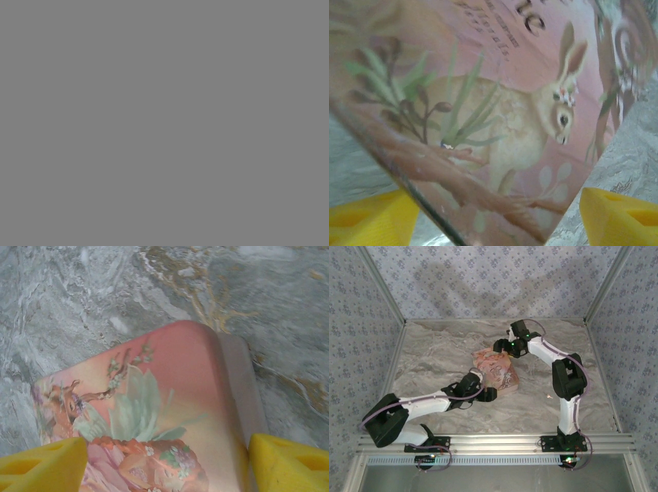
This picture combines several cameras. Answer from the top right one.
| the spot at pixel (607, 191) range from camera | 85 mm |
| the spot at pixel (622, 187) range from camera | 243 mm |
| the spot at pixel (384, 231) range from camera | 69 mm |
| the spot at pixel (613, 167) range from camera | 238 mm |
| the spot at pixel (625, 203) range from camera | 73 mm |
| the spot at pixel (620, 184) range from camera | 242 mm |
